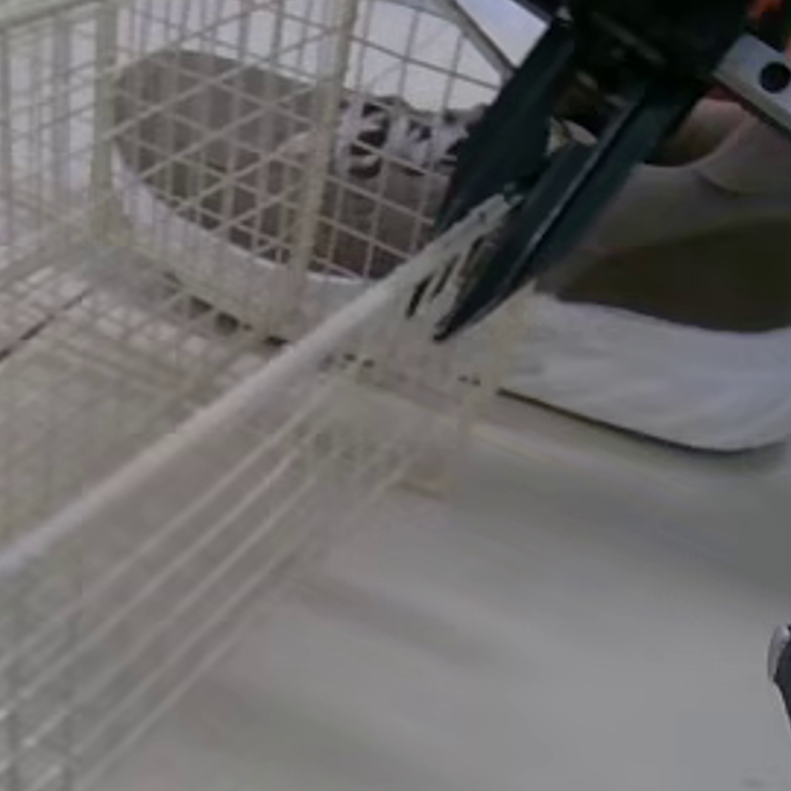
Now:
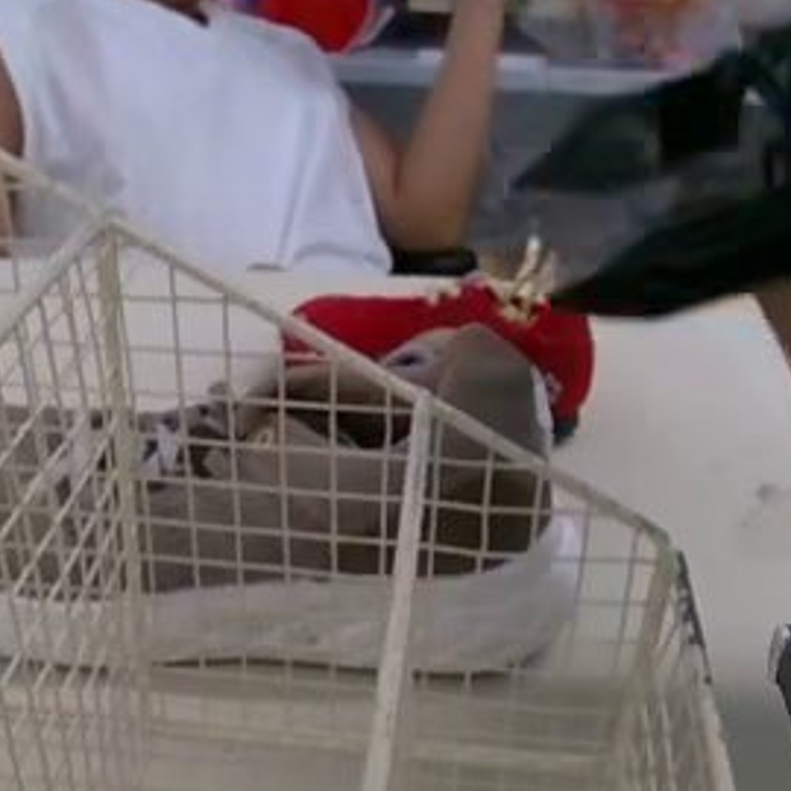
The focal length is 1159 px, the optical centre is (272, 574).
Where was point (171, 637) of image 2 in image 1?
[389, 335]
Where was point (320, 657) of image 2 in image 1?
[536, 391]
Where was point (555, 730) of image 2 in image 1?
[773, 525]
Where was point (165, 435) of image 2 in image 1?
[435, 128]
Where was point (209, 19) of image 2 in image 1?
out of view
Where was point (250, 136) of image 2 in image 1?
out of view
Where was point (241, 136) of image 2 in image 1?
out of view
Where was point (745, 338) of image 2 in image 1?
out of view
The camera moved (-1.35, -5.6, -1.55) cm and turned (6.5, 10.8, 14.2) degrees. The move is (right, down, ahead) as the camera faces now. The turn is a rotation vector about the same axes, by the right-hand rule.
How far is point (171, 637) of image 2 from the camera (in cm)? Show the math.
Match in image 1: (389, 335)
Lens distortion: small
With the camera's turn undone = (389, 335) rotated by (-6.5, -10.8, -14.2) degrees = (126, 474)
Shift in y = 474 - 637 = -163 px
Pixels from centre = 474 - 574 = -100 px
Depth = (focal length · move down - pixels from centre · move ahead) / shift = (1159 · (-5.6) - (-100) · (-1.55)) / (-163) = (-6490.4 - 155) / (-163) = -6645.4 / (-163) = 40.8 cm
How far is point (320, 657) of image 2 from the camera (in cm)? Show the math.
Match in image 1: (536, 391)
Lens distortion: small
With the camera's turn undone = (536, 391) rotated by (-6.5, -10.8, -14.2) degrees = (278, 495)
Shift in y = 495 - 657 = -162 px
Pixels from centre = 495 - 574 = -79 px
Depth = (focal length · move down - pixels from centre · move ahead) / shift = (1159 · (-5.6) - (-79) · (-1.55)) / (-162) = (-6490.4 - 122.45) / (-162) = -6612.85 / (-162) = 40.8 cm
